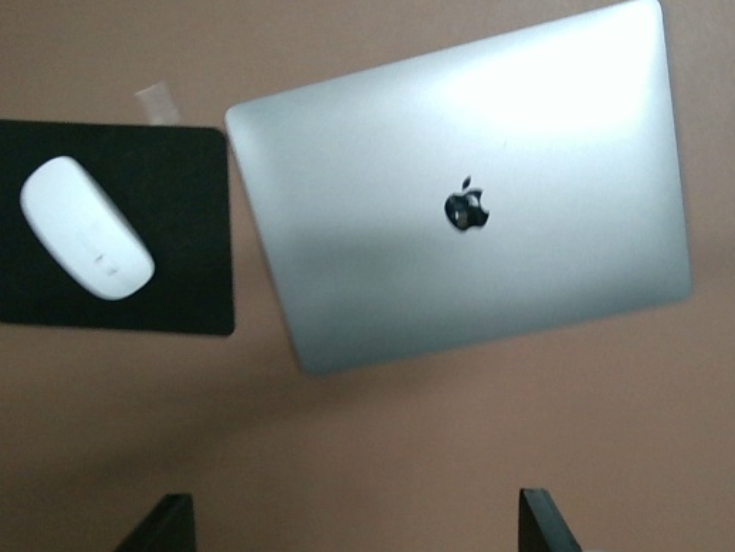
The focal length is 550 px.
Point (237, 4) appears at a camera distance of 38.8 cm.
From the viewpoint of this photo, point (420, 486) is 45.8 cm away.
Along the camera's viewing axis, point (565, 295) is 40.5 cm out.
The Euclidean distance from point (606, 355) to point (237, 4) measures 37.2 cm.
The depth of point (632, 337) is 41.1 cm.
The distance from the camera to point (606, 355) comes out to 41.6 cm.
By my estimate, point (690, 388) is 41.5 cm from the camera.
From the lens, point (355, 290) is about 42.0 cm away.
